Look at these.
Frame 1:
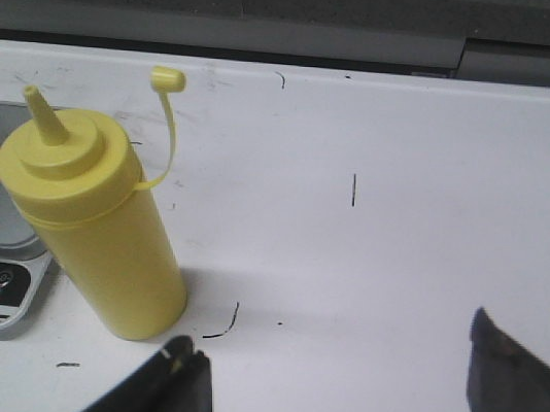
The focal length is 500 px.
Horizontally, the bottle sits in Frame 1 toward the left.
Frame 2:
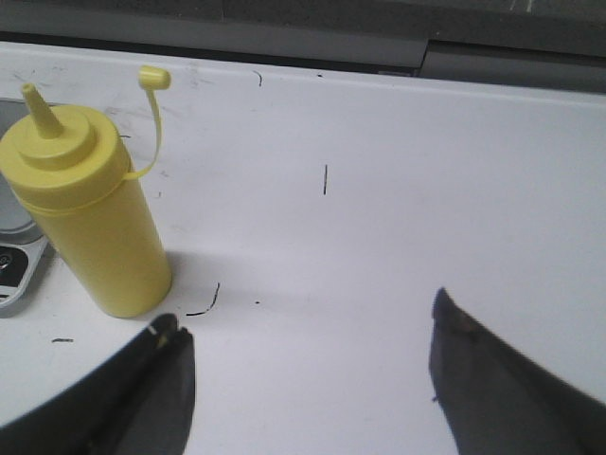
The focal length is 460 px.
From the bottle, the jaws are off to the right as seen in the photo.
